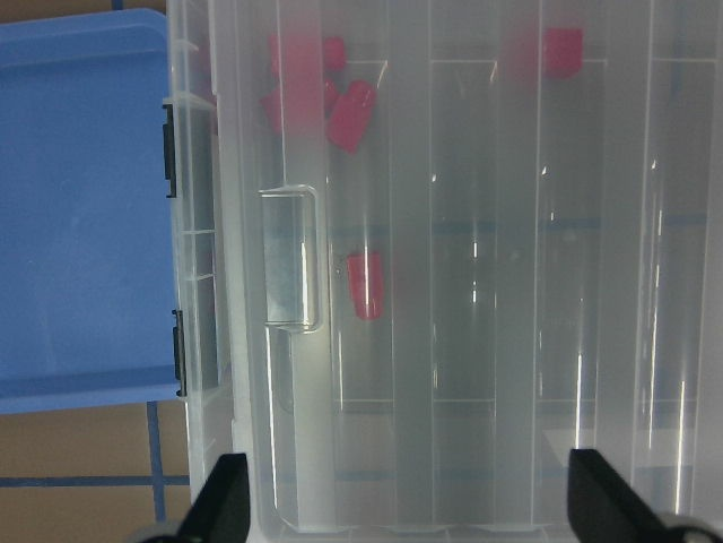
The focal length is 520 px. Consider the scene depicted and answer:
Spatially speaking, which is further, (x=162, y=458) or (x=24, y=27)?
(x=162, y=458)

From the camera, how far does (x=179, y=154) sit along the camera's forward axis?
0.29 meters

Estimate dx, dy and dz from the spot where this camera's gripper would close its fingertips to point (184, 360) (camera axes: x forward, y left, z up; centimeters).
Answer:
(15.0, 12.0, 0.5)

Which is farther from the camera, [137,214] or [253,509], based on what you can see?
[137,214]

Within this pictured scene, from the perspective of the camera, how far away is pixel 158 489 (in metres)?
0.50

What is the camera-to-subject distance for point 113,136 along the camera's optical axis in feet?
1.51

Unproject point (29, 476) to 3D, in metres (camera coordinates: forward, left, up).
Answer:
(0.506, 0.328, -0.201)

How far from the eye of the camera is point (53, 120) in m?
0.46

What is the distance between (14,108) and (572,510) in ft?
1.73

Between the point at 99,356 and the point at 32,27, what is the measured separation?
11.24 inches

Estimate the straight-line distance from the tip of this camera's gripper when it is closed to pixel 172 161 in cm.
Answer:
21.6

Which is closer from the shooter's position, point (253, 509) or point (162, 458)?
point (253, 509)

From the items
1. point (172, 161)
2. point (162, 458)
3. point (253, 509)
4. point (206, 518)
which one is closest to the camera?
point (206, 518)

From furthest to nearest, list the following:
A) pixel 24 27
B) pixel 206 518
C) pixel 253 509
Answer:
1. pixel 24 27
2. pixel 253 509
3. pixel 206 518

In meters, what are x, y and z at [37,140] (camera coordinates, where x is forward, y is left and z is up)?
(0.463, 0.292, 0.115)

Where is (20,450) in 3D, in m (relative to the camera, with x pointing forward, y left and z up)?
(0.502, 0.334, -0.174)

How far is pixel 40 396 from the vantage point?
18.72 inches

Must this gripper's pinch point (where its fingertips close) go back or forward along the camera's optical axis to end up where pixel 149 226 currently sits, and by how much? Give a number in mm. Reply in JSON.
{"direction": "forward", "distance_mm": 310}

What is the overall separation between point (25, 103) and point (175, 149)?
10.64 inches

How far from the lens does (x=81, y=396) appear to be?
474mm

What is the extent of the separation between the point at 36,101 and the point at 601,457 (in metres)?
0.52

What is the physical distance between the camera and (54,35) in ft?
1.38

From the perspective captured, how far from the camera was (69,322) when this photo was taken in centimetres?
48.3

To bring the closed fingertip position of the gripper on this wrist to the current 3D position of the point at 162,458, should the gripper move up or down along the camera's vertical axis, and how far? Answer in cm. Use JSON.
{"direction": "down", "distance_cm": 12.2}

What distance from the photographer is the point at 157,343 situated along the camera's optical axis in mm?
484

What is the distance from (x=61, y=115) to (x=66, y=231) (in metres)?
0.10

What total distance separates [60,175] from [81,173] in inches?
0.78
